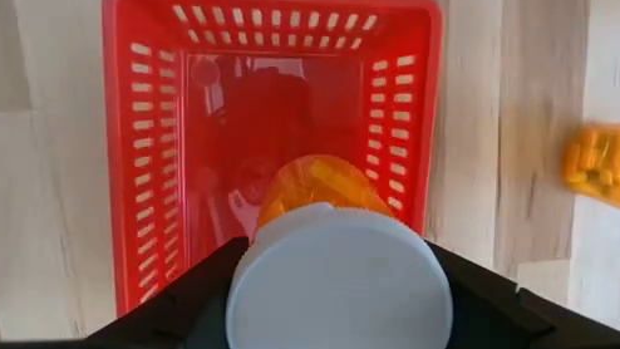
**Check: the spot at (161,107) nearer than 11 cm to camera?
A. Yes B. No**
B

